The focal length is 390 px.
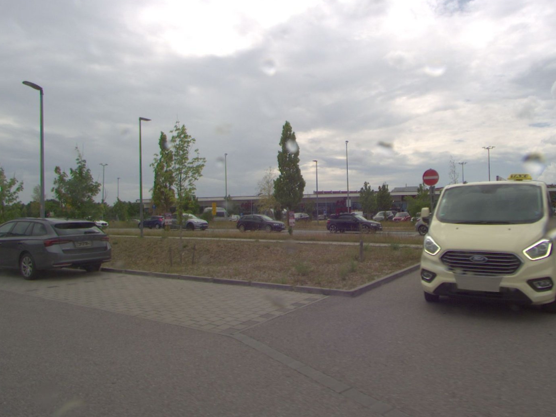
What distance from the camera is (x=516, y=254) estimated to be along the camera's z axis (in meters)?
4.92

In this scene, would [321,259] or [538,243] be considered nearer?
[538,243]

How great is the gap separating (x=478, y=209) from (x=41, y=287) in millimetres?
9096

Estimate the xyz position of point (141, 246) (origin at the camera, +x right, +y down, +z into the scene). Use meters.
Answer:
(-7.66, 2.06, 23.31)

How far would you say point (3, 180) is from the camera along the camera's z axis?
943 inches

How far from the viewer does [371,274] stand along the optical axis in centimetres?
908

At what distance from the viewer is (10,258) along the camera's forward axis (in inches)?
429

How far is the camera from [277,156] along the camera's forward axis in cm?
2387

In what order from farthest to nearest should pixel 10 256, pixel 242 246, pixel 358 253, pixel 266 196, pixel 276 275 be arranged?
pixel 266 196, pixel 242 246, pixel 358 253, pixel 10 256, pixel 276 275

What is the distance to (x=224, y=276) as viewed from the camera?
9.99 metres

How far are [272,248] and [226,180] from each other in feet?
147

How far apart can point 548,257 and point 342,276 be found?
4.68 metres

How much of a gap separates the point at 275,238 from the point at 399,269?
13.5 m

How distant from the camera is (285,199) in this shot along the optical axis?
2339cm

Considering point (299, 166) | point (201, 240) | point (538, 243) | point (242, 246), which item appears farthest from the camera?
point (299, 166)

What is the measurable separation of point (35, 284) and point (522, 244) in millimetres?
9795

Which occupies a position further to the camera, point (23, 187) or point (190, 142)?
point (23, 187)

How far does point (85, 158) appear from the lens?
2083 centimetres

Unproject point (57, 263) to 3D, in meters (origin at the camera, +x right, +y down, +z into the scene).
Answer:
(-5.19, 1.26, 9.96)

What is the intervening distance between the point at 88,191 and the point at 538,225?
21.1m

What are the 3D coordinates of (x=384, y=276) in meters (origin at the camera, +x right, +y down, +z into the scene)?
(2.45, 1.52, 8.85)

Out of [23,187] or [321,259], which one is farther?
[23,187]

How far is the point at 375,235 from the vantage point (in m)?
20.3
